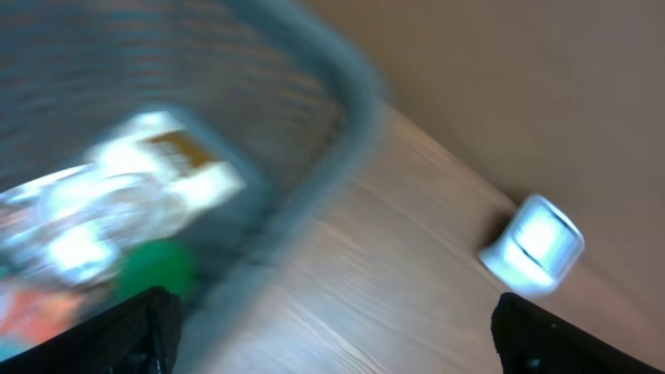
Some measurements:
(1) depth of point (452, 203)
Give it in inches. Digits only.
Solution: 23.1
(2) I want to know how far point (27, 92) is from the camera. Give it in inches. Digits only.
Solution: 12.3
(3) What's the spatial distance between point (295, 61) and point (27, 92)? Give it in inches. Digits only.
Solution: 10.0
(4) Any idea how far point (640, 309) is from point (169, 268)? Give it in inches. Digits only.
Solution: 32.2
(5) Distance, point (615, 140) to point (299, 246)? Give it in inches. Digits only.
Solution: 17.9
(6) What's the distance from my viewpoint to point (169, 268)? Give it in inches. Digits only.
Solution: 15.5
(7) What is the distance between the camera and point (295, 61)? Give it in inches. Digits only.
Solution: 11.5
(8) How far into the scene is point (299, 246), counting from the camera? Give it in inches. Digits only.
Solution: 19.1
